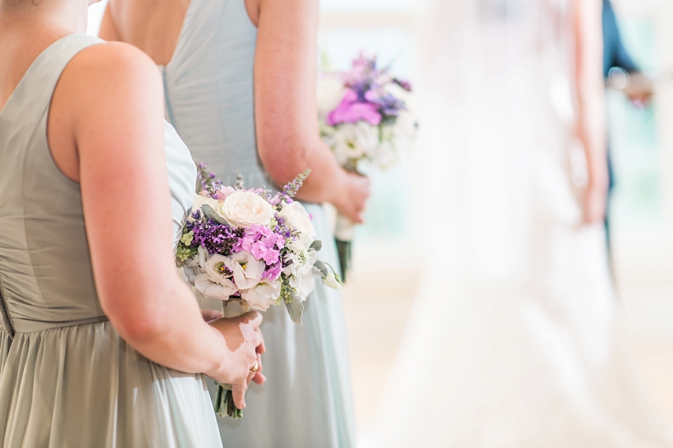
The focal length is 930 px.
[INFO] length of the bridal bouquet at column 250, row 253: 0.34 m
[INFO] the bridal bouquet at column 250, row 253 range from camera: 1.31 m
[INFO] true width of the bridal bouquet at column 250, row 253: 0.20 m
